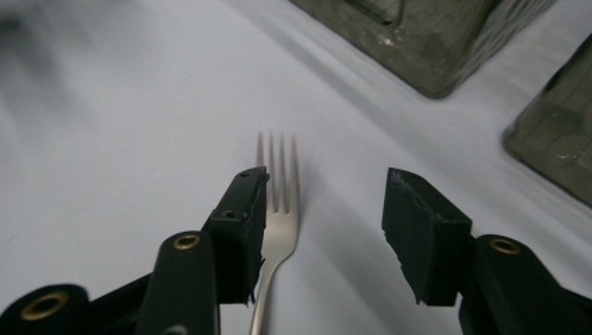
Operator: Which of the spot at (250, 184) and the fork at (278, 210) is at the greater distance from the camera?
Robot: the fork at (278, 210)
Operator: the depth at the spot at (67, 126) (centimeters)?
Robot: about 20.8 centimeters
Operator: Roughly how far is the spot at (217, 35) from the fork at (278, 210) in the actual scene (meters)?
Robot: about 0.140 meters
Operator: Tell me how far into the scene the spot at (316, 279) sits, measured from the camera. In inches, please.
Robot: about 5.5 inches
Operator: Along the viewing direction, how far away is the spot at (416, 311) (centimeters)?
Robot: about 12.8 centimeters
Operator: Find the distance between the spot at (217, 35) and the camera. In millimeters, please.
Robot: about 218 millimeters
